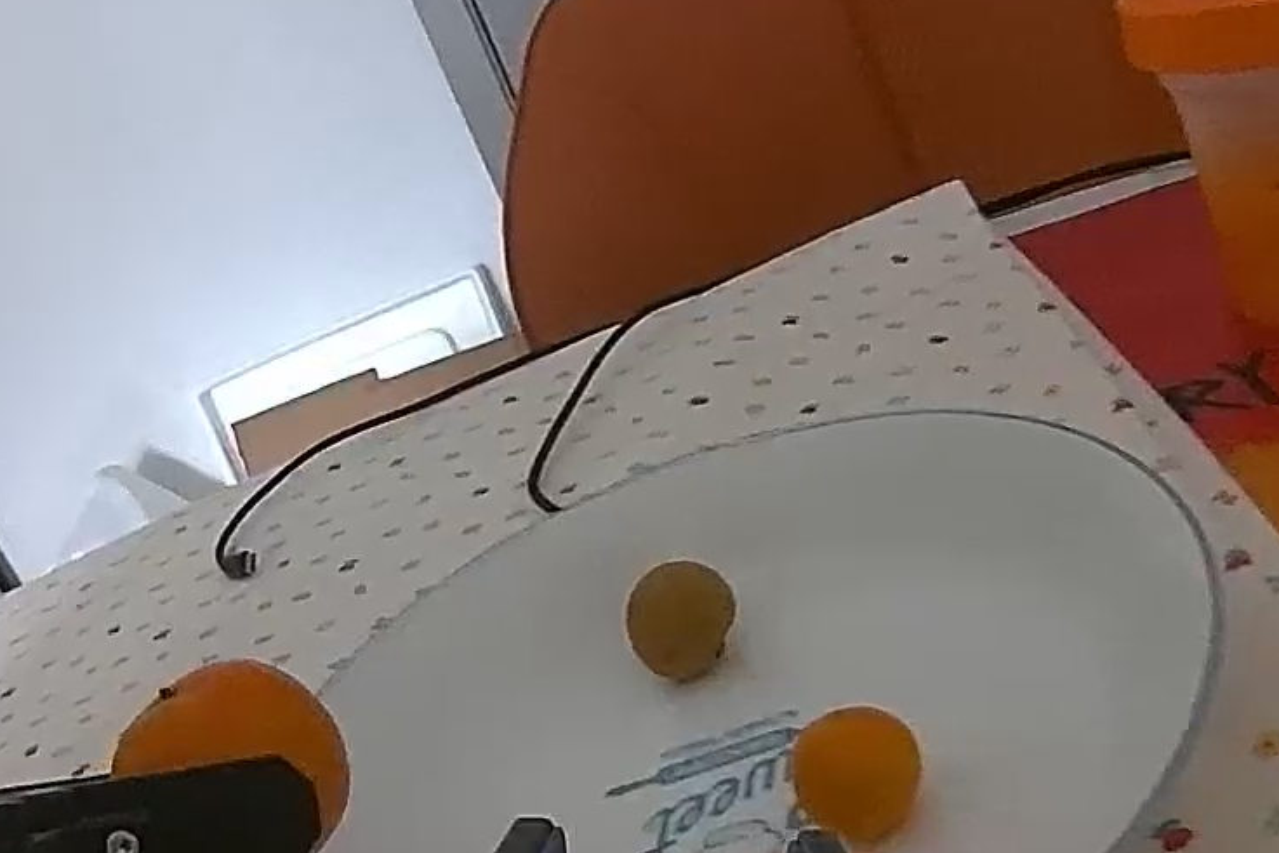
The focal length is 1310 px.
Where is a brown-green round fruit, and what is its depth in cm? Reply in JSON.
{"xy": [678, 619], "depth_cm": 30.8}
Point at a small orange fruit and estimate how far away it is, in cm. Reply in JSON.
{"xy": [852, 768], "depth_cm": 23.7}
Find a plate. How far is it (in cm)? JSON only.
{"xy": [1047, 522], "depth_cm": 27.3}
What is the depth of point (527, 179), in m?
0.712
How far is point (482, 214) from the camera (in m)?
1.744
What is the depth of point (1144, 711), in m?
0.208
